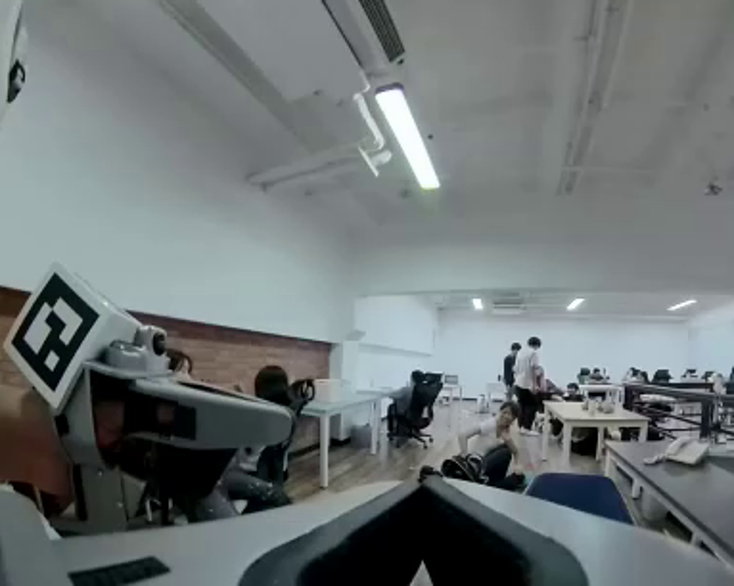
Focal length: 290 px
Find a chair and give the pixel.
=> (577, 496)
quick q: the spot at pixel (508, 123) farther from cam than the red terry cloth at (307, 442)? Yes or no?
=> I can't spot any red terry cloth.
camera to the spot at pixel (535, 184) longer than camera to the spot at pixel (600, 512)? Yes or no?
=> yes
